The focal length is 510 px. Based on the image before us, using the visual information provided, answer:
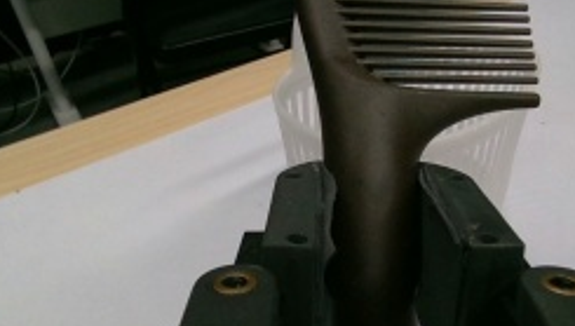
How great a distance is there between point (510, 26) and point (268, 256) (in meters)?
0.070

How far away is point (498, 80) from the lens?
0.330ft

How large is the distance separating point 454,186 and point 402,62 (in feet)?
0.088

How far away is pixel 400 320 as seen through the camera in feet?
0.305

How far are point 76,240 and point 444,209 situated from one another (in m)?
0.269

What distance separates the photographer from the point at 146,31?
3.725 ft

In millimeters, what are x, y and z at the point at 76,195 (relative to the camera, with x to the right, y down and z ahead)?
(-134, 22, 340)

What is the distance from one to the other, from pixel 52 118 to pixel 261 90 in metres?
1.378

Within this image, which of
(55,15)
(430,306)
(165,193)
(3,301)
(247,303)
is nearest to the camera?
(247,303)

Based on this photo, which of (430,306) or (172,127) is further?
(172,127)

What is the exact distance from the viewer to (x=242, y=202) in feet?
1.052

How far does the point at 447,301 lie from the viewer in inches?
3.09

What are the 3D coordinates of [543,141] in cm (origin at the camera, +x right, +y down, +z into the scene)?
(18.2, -1.5, 34.8)

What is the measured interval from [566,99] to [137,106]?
1.184ft

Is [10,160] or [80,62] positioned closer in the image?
[10,160]

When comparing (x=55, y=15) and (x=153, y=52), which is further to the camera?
(x=55, y=15)

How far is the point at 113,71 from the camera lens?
74.93 inches

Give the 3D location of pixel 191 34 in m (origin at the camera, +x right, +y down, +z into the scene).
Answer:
(-0.197, -0.268, 1.117)

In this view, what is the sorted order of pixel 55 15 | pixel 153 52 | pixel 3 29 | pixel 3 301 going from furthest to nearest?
pixel 3 29 → pixel 55 15 → pixel 153 52 → pixel 3 301

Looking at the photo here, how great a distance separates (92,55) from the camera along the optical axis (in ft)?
6.584

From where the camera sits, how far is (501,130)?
22.2 centimetres

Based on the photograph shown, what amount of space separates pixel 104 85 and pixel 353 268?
1859mm

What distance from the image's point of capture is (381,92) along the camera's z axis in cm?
9.8
